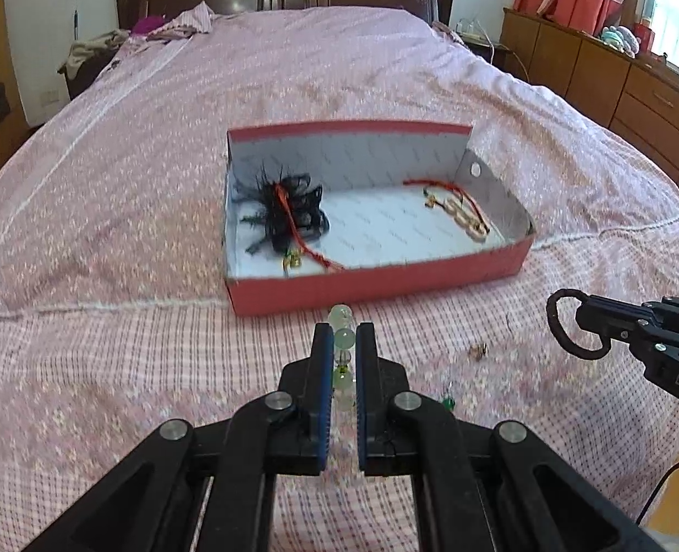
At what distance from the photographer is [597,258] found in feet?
1.05

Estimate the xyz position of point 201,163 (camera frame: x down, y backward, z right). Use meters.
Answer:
(-0.142, -0.393, -0.178)

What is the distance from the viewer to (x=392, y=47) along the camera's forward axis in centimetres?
95.8

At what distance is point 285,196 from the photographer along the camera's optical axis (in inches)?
11.90

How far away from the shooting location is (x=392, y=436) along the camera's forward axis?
0.07 meters

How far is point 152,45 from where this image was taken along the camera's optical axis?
0.99 m

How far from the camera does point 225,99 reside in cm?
55.9

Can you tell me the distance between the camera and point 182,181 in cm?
36.4

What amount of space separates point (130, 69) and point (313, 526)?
1.27 metres

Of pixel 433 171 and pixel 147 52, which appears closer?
pixel 433 171

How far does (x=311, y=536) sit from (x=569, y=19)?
8.164 ft

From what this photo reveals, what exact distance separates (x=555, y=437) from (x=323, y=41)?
1.24m

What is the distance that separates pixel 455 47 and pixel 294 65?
1.06 metres

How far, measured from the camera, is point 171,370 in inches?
8.61

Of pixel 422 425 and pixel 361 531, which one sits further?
pixel 361 531

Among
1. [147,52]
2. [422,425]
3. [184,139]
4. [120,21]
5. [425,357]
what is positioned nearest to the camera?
[422,425]

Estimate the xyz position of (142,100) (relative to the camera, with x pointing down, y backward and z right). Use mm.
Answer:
(-386, -593, -448)

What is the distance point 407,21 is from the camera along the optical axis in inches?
51.01

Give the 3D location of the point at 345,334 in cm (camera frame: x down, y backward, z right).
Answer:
(2.2, -12.4, 0.2)

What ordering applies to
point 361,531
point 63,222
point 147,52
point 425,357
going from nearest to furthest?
point 361,531 < point 425,357 < point 63,222 < point 147,52

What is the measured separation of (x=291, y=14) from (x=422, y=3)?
2.889 ft

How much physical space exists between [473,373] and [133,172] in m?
0.46

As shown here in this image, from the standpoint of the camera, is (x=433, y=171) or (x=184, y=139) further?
(x=184, y=139)
